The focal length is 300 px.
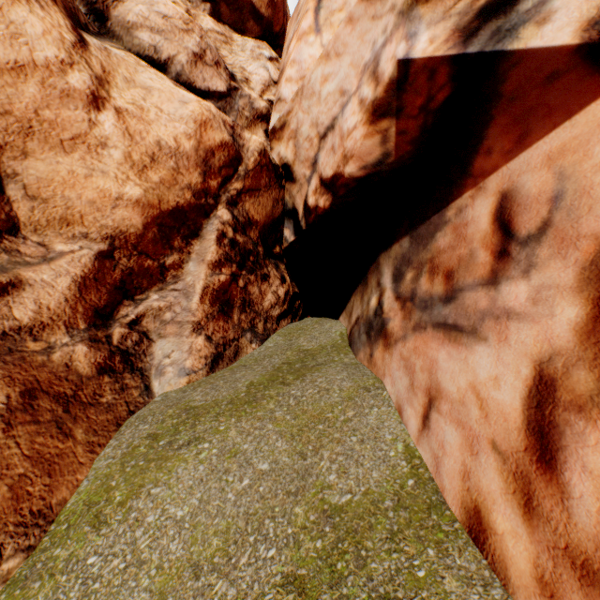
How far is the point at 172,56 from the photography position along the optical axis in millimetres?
5918

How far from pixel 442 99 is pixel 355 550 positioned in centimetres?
506

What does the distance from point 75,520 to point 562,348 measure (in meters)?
5.53

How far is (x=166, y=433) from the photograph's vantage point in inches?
189

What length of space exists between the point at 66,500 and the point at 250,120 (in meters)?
8.08

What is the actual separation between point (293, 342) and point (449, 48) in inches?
252

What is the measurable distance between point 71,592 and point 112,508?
2.44 ft

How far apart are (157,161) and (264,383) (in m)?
4.36

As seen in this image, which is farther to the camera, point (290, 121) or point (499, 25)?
point (290, 121)

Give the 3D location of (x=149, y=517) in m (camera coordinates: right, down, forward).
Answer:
(-1.80, 2.60, 3.59)

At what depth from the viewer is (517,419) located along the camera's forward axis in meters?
2.58

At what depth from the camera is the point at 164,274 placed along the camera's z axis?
600 centimetres

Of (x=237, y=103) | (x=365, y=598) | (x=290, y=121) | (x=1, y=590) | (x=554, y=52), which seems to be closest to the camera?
(x=554, y=52)

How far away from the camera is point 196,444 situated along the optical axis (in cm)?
441

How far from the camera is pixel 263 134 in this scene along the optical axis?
25.2 feet

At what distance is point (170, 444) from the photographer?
4535 millimetres

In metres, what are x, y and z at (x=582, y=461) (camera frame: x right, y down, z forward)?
(1.95, 1.11, 2.07)

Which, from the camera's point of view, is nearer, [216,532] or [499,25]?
[499,25]

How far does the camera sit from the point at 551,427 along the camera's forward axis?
2301 millimetres

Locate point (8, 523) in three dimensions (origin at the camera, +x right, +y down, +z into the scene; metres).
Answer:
(-3.31, 2.54, 3.41)

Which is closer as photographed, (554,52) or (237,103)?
(554,52)

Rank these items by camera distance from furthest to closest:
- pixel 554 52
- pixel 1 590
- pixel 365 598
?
pixel 1 590 > pixel 365 598 > pixel 554 52

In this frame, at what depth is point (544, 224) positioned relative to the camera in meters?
2.62
